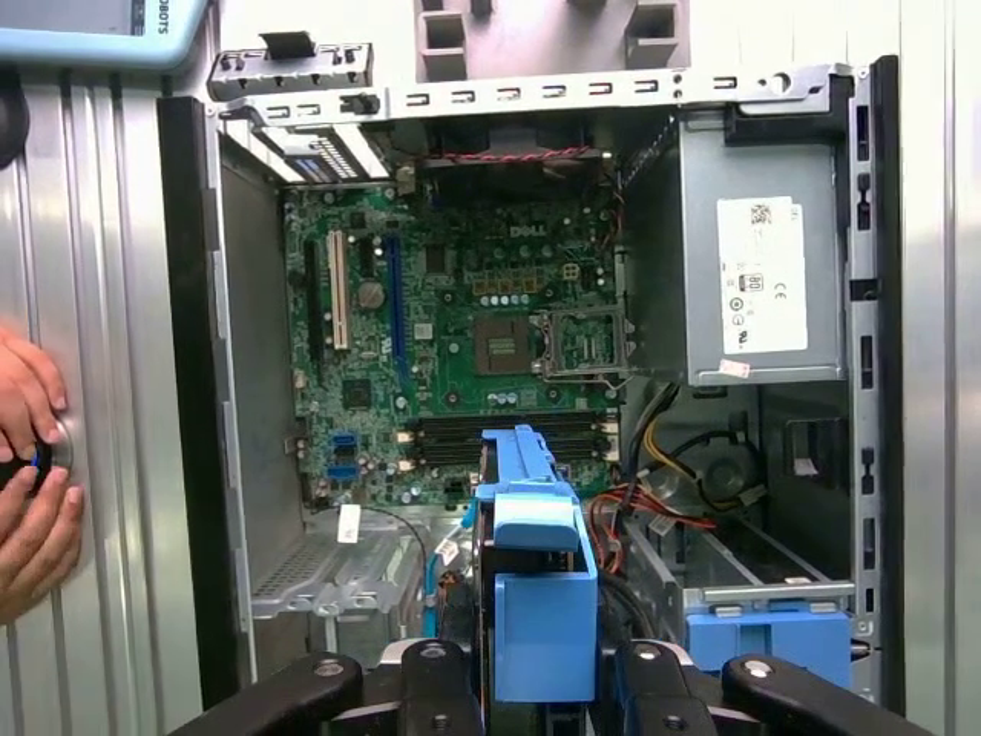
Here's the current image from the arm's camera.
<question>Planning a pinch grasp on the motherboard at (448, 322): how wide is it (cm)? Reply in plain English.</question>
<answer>The real-world width of the motherboard at (448, 322) is close to 24.5 cm.</answer>
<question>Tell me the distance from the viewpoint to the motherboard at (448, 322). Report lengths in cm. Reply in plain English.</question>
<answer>The motherboard at (448, 322) lies at roughly 45.3 cm from the camera.</answer>
